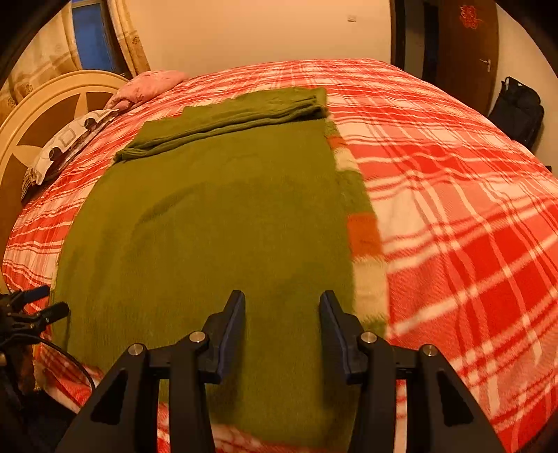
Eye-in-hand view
pixel (181, 137) z-depth (centimetres) ... 30
further back: pixel (112, 184) or pixel (425, 239) ... pixel (112, 184)
depth reading for pixel (258, 213) (centimetres) ... 17
pixel (194, 145) range from camera (centimetres) ... 28
pixel (156, 369) distance from viewpoint (centimetres) ... 6
depth at pixel (416, 166) (centimetres) ... 20
Euclidean distance pixel (112, 184) to pixel (156, 369) (centimetres) ... 33
pixel (425, 239) → pixel (194, 145) length (centimetres) ... 31
